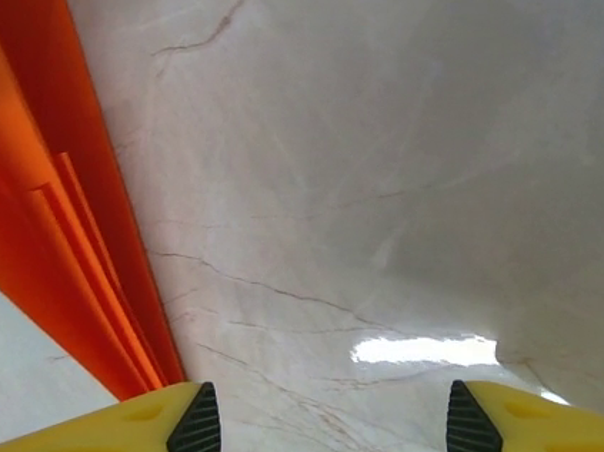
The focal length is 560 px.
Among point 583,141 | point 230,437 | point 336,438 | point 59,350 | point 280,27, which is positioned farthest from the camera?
point 59,350

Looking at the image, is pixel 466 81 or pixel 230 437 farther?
pixel 230 437

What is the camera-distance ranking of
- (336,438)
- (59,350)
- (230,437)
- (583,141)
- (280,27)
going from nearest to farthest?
(583,141) → (280,27) → (336,438) → (230,437) → (59,350)

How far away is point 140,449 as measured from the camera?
69mm

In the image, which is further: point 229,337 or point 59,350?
point 59,350

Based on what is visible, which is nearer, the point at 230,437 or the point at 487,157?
the point at 487,157

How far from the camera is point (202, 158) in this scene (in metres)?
0.131

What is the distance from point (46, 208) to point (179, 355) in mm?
52

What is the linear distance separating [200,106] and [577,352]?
3.60 inches

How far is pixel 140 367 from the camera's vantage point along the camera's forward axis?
0.148 m

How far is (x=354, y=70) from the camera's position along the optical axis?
103 mm

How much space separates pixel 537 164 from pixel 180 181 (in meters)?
0.083

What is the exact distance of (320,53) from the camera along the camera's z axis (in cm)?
10.6

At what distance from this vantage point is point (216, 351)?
146 mm

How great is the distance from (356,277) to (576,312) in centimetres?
4.2

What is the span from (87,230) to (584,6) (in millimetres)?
119

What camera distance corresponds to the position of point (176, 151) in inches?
5.33

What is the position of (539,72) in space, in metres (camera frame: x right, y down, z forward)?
(0.037, -0.024, 0.085)

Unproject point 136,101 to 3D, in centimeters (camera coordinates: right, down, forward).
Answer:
(-4.1, -3.1, 13.9)

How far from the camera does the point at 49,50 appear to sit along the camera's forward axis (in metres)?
0.150

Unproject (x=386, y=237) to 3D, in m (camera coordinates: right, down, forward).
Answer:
(0.016, 0.002, 0.109)

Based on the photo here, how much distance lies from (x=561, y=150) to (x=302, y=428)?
8.8 centimetres

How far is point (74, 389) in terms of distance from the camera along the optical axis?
0.192m
